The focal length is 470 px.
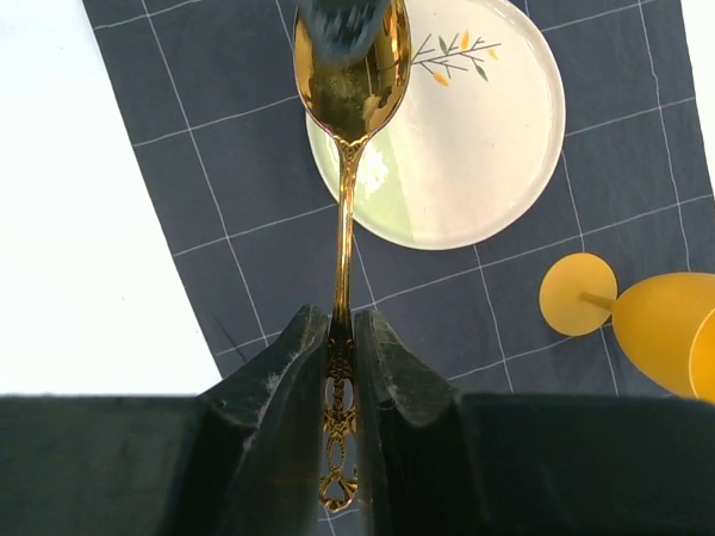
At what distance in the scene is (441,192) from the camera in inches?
15.02

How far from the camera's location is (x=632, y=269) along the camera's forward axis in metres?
0.42

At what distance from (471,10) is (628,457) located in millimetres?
403

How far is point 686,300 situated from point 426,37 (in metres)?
0.26

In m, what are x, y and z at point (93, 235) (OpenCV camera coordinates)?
(-0.204, -0.025, 0.356)

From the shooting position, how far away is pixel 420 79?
1.200ft

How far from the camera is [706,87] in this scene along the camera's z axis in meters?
0.41

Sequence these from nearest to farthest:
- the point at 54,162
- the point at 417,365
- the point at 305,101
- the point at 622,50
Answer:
the point at 417,365
the point at 305,101
the point at 54,162
the point at 622,50

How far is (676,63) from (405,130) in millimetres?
246

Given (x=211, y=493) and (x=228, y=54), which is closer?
(x=211, y=493)

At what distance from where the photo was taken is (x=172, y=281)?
1.211ft

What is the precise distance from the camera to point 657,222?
417 millimetres

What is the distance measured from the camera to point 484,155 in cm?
38.2

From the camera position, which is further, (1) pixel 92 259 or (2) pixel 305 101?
(1) pixel 92 259

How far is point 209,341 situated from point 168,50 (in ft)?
0.74

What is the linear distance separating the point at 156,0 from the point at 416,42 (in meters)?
0.20

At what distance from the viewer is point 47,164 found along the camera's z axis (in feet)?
1.13

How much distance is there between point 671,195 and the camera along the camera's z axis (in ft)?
1.36

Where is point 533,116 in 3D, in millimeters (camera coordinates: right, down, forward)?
(144, -125, 382)

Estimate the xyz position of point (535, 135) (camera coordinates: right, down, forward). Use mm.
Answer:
(147, -110, 384)

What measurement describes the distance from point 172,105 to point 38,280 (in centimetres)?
17.1

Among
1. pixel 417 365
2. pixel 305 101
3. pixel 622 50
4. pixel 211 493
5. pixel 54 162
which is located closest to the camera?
pixel 211 493
